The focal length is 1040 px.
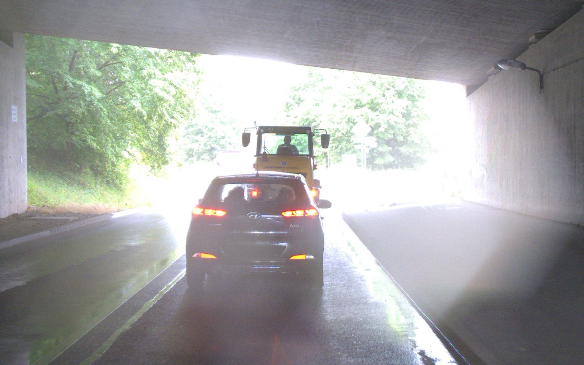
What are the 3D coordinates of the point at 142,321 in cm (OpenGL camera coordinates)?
(-144, -139, -1019)

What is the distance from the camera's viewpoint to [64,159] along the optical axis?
40416 mm

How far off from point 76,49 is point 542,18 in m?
15.2

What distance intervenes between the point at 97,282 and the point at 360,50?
1856 cm

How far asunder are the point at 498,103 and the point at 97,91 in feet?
43.6

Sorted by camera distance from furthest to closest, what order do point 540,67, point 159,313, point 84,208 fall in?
1. point 84,208
2. point 540,67
3. point 159,313

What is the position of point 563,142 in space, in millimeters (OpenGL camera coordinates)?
(6617, 874, -25265)

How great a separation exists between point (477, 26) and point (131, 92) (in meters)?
19.3

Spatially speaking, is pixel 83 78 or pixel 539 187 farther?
pixel 83 78

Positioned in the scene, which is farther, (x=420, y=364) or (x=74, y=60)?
(x=74, y=60)

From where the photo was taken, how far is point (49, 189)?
34.6 meters

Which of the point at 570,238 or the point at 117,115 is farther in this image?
the point at 117,115

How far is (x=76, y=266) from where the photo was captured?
15702 mm

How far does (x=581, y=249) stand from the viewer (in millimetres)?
17190

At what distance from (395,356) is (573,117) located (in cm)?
1697

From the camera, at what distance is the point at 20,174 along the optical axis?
92.9ft

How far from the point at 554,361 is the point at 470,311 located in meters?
2.72

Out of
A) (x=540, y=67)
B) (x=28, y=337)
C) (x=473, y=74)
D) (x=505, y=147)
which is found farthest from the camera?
(x=473, y=74)

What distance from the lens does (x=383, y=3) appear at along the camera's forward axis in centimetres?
2420

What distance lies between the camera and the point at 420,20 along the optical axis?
26.0 meters

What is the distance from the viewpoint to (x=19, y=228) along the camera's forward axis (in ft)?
75.9

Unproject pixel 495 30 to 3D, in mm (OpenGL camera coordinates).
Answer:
(5377, 3856, -27217)

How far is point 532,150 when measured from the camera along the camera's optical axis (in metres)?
28.6
